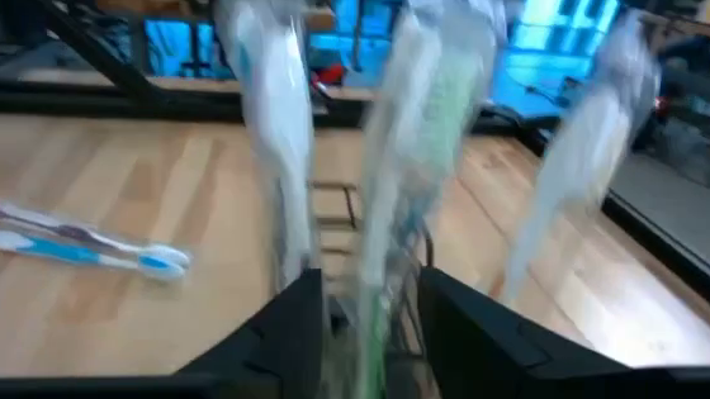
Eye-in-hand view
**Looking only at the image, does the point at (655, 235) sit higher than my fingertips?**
yep

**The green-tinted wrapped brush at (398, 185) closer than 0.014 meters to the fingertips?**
nope

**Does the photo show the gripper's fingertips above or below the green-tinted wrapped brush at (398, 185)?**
below

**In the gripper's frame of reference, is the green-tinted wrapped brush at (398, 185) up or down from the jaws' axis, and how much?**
0.026 meters up

